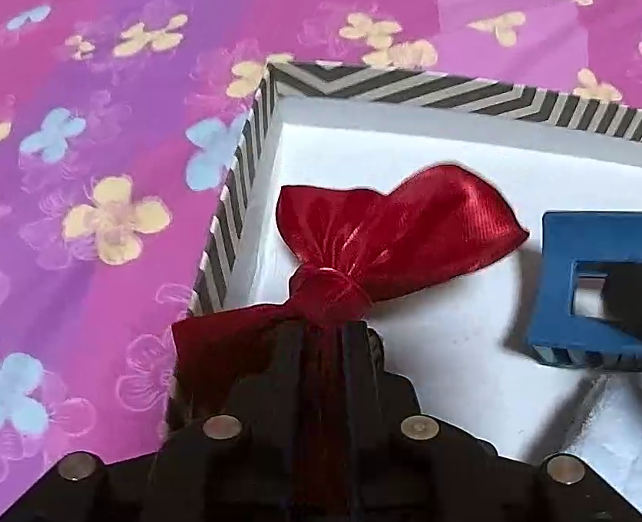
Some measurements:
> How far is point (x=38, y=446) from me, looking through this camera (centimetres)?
approx. 14.1cm
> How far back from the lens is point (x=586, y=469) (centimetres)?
approx. 6.3cm
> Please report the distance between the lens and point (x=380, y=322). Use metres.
approx. 0.167m
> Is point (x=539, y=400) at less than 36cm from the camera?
yes
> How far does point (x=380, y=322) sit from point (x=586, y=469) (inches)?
approx. 4.2in
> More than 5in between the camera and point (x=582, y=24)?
yes
